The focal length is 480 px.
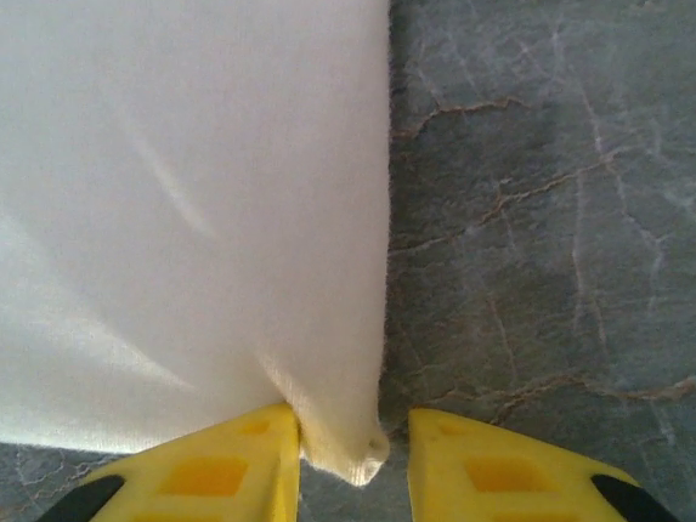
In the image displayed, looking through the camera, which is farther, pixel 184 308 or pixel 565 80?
pixel 184 308

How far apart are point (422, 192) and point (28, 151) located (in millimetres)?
80

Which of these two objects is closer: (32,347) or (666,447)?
(666,447)

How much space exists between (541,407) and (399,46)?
0.068 meters

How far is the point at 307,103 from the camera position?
0.267 ft

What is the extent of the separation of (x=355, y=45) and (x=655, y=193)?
54mm

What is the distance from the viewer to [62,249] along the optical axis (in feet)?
0.326

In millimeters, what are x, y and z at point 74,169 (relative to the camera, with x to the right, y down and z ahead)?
(-55, -18, 95)

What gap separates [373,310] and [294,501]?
0.037 metres

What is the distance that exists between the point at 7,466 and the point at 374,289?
10.7 cm

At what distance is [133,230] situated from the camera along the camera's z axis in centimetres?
9.5

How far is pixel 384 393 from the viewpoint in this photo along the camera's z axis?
0.305 feet

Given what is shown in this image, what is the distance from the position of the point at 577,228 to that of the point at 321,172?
0.044 meters

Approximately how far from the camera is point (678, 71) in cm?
6.9

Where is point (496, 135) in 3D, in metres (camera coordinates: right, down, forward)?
(0.025, -0.021, 0.078)

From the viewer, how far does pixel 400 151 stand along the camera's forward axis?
0.269ft

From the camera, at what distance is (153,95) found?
8.7 cm

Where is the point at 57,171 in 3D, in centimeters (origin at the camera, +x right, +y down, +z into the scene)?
(-5.9, -1.8, 9.5)

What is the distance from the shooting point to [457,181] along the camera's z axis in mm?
81

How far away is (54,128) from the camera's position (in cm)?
9.3
